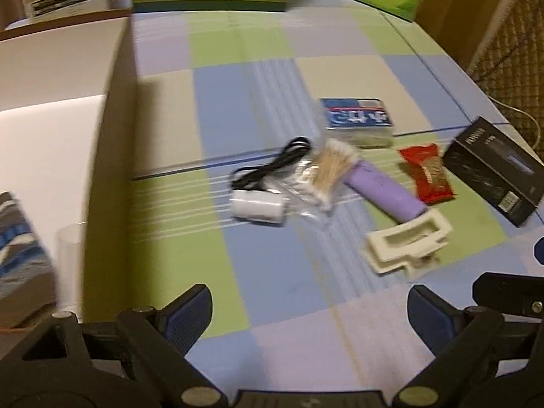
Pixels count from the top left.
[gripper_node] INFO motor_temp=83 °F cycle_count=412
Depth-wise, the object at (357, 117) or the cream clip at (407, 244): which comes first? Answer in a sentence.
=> The cream clip is closer.
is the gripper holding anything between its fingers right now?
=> No, the gripper is open and nothing is held between its fingers.
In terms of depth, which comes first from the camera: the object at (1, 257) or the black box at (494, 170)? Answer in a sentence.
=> I'd say the object at (1, 257).
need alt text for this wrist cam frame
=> An open black gripper over a checked tablecloth with a cluster of small household items and an open box to the left.
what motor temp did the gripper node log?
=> It logged a motor temp of 83 °F.
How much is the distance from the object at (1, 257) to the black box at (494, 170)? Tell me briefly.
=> Looks like 49.2 centimeters.
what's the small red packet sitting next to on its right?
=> The red packet is next to a black box.
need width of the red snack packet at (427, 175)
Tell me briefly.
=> The red snack packet at (427, 175): about 3.7 centimeters.
